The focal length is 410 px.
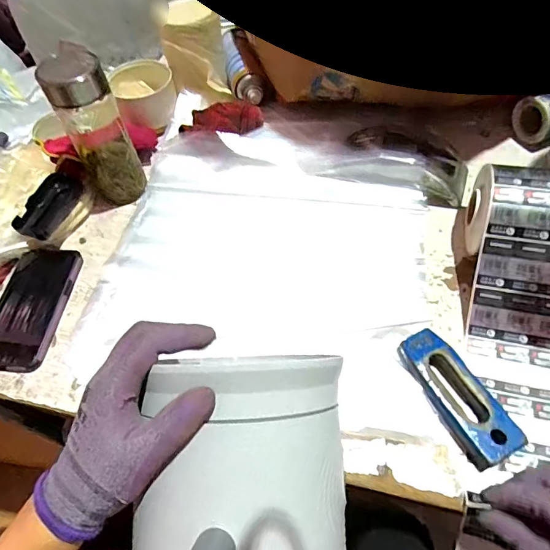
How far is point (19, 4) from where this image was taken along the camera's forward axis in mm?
861

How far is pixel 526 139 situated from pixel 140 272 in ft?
1.956

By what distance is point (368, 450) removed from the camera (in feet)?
1.315

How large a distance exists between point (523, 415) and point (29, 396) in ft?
1.728

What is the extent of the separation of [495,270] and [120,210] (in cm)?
50.3

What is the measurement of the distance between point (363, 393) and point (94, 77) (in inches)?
18.19

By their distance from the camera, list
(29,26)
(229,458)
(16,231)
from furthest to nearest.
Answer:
1. (29,26)
2. (16,231)
3. (229,458)

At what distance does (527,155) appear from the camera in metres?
0.602

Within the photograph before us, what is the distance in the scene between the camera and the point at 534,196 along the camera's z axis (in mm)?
438

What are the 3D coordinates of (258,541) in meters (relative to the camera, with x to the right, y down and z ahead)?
(-0.010, 0.162, 0.248)

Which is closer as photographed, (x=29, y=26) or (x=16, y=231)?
(x=16, y=231)

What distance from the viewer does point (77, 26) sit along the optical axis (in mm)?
922

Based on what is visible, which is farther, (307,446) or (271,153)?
(271,153)

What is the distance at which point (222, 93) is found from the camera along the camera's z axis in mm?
689

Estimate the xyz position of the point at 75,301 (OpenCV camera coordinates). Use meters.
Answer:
(-0.257, 0.034, 0.524)

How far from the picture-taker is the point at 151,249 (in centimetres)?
55.8

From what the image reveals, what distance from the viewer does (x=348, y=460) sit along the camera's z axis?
39.4cm

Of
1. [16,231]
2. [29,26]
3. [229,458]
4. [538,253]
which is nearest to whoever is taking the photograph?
[229,458]

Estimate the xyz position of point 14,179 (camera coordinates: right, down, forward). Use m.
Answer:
(-0.379, -0.139, 0.593)

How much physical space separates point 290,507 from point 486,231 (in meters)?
0.352

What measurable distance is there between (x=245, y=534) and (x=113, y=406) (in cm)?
11.3

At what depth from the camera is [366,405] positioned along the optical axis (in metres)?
0.423

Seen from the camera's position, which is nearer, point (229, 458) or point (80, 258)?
point (229, 458)
